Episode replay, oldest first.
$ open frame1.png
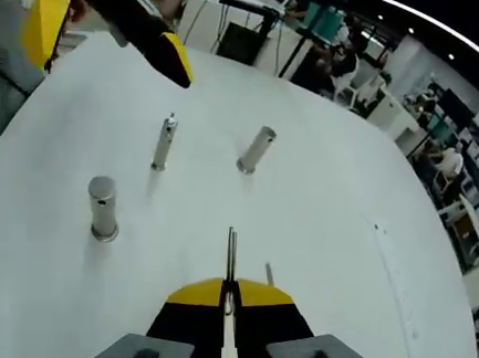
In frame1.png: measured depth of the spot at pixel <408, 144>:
10.3 feet
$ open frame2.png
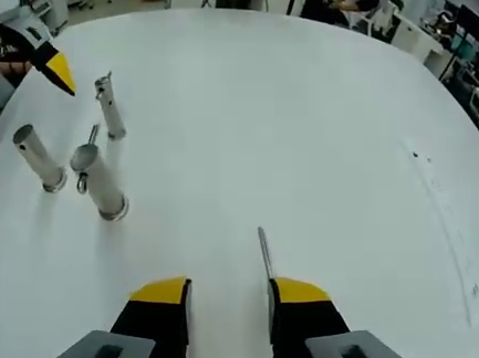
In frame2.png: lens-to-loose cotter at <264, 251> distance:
0.6 feet
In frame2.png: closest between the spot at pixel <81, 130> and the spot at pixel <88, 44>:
the spot at pixel <81, 130>
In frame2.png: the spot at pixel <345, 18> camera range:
5.6 feet
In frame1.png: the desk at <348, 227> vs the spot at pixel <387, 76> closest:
the desk at <348, 227>
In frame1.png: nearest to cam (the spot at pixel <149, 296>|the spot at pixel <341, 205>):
the spot at pixel <149, 296>
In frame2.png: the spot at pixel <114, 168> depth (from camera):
0.6 feet
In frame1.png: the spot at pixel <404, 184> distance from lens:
2.0 feet
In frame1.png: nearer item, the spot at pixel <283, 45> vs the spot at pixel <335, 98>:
the spot at pixel <283, 45>
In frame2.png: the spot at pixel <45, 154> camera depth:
0.5 feet
